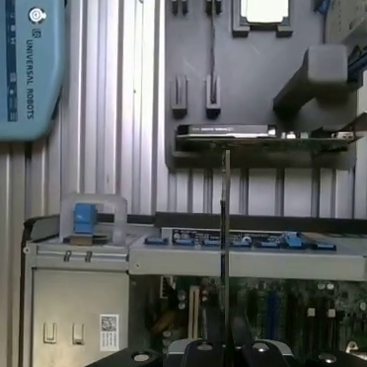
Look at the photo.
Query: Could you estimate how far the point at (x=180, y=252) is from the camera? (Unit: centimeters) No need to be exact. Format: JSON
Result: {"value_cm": 26}
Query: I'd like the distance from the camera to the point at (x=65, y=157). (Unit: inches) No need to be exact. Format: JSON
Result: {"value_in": 17}
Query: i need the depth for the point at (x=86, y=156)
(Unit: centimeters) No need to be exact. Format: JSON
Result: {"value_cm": 43}
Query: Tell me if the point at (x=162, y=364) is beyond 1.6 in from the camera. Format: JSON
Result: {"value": true}
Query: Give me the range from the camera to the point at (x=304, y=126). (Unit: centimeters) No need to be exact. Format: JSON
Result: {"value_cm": 42}
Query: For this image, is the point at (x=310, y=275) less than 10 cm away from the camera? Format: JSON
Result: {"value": false}
